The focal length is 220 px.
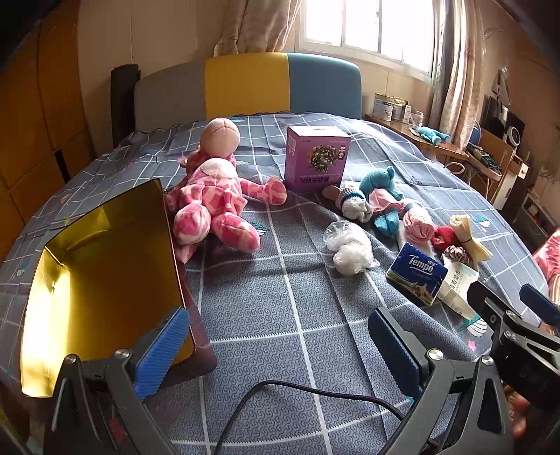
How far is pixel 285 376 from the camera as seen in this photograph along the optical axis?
17.0 cm

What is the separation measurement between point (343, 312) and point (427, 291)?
112 millimetres

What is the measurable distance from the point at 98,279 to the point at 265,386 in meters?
0.262

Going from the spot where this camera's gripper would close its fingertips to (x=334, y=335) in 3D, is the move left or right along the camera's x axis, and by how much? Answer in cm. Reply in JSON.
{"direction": "right", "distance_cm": 5.7}

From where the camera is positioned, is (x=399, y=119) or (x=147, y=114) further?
(x=399, y=119)

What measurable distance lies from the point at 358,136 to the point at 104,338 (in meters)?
0.741

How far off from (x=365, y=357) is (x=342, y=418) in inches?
2.56

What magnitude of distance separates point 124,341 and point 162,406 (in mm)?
81

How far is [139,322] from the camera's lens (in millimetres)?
188

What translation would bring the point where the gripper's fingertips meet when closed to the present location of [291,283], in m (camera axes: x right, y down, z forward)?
(0.016, 0.011, 0.118)

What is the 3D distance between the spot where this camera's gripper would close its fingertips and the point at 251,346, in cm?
9.1

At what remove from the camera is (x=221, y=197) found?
0.265m

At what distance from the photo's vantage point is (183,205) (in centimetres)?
24.4

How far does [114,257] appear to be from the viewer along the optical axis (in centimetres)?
24.7

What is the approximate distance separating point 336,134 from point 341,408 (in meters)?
0.387

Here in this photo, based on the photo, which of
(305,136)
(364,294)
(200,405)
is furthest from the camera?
(305,136)

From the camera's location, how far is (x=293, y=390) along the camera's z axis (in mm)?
160

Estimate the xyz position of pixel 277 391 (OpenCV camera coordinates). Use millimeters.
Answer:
(0, 130, 160)

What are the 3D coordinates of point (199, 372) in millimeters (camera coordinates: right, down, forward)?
(-68, 111, 154)

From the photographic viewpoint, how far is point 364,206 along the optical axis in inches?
12.49

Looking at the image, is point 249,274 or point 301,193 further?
point 301,193

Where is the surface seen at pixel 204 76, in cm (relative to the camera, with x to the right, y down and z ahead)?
(-32.6, -74.3, 69.2)

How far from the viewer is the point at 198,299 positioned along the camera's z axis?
0.759ft

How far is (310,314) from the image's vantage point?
0.219m

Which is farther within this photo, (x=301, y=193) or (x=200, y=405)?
(x=301, y=193)

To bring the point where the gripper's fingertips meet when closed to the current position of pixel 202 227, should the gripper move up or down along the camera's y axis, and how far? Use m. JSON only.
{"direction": "up", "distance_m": 0.053}

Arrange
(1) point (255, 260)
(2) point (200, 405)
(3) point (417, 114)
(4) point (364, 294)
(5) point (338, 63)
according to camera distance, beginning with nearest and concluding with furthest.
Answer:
(2) point (200, 405) < (4) point (364, 294) < (1) point (255, 260) < (5) point (338, 63) < (3) point (417, 114)
